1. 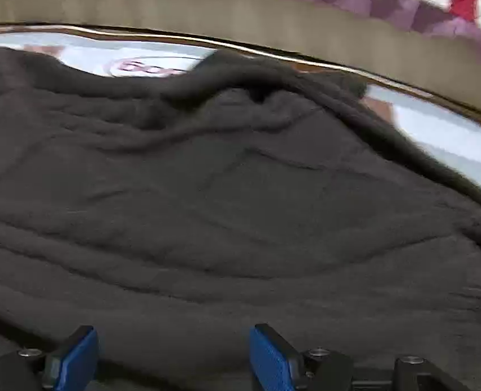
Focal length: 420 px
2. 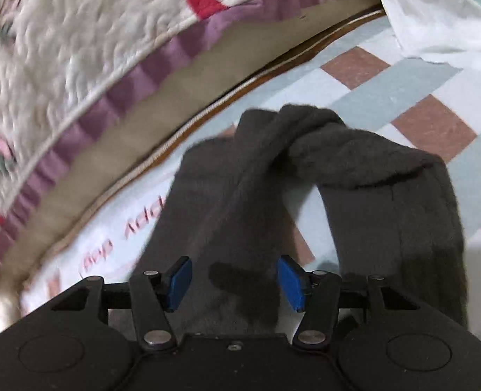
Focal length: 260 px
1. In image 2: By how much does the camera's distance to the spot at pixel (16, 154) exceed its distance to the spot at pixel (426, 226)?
The spot at pixel (16, 154) is 5.4 inches farther back.
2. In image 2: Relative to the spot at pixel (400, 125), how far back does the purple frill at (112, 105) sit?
Close to 3.4 inches.
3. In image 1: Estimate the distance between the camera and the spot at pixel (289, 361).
Somewhere near 3.7 inches.
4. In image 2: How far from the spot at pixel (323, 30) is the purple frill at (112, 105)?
Around 12.2 inches.
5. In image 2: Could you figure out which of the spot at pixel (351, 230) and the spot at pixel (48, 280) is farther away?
My answer is the spot at pixel (48, 280).
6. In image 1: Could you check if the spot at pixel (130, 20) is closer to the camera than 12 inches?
no
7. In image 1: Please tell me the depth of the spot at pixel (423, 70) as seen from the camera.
Somewhere near 18.7 inches.
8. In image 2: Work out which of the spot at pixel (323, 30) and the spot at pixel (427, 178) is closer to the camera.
Going with the spot at pixel (427, 178).
